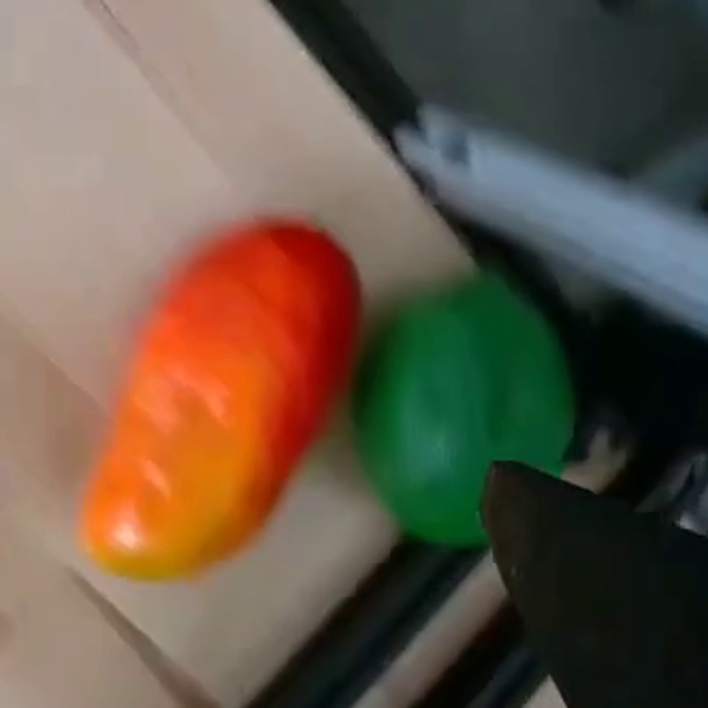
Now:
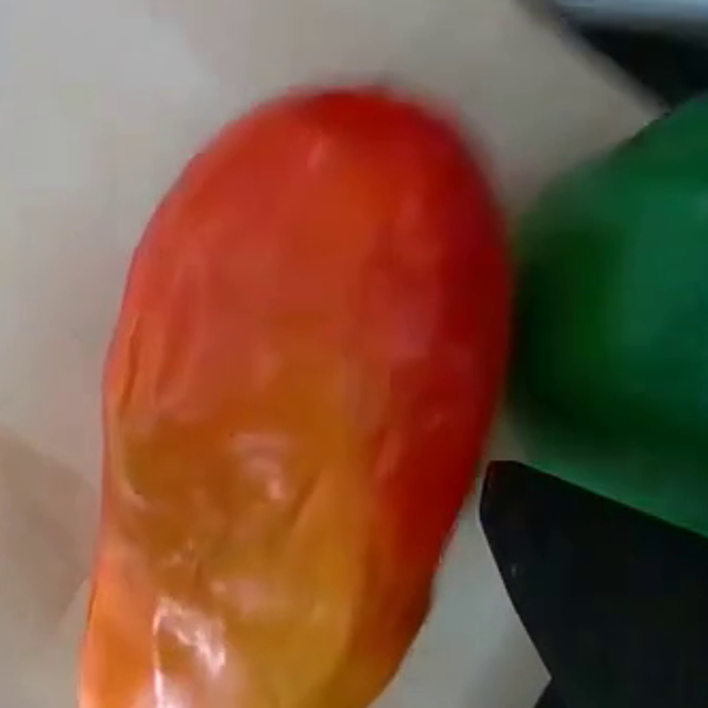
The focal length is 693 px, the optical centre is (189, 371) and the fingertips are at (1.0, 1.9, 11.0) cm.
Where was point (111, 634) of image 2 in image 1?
[110, 478]
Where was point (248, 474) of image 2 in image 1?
[205, 403]
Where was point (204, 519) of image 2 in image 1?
[176, 422]
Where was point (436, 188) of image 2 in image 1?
[333, 287]
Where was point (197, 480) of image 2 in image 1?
[178, 403]
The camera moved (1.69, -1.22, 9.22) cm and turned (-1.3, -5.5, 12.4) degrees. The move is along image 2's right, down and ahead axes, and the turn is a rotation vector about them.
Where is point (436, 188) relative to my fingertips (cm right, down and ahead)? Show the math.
Match in image 1: (333, 287)
Lens distortion: small
Corrected for the turn = (333, 287) rotated by (1.3, 5.5, -12.4) degrees = (380, 232)
Disparity in x = 380 − 436 = -56 px
Pixels from centre = 380 − 189 = 191 px
Depth = (focal length × move right − pixels from centre × move ahead) / disparity = (693 × 1.69 − 191 × 9.22) / (-56) = (1171.17 − 1761.02) / (-56) = -589.85 / (-56) = 10.5 cm
Right of the camera = (x − centre x) × depth / focal length = (436 − 189) × 10.5 / 693 = 3.7 cm
Down from the camera = (y − centre y) × depth / focal length = (188 − 371) × 10.5 / 693 = -2.8 cm
From the fingertips = (right, down, depth) − fingertips = (3.7, -2.8, 10.5) − (1.0, 1.9, 11.0) = (2.7, -4.7, -0.5) cm
Is that point where the fingertips would close? no
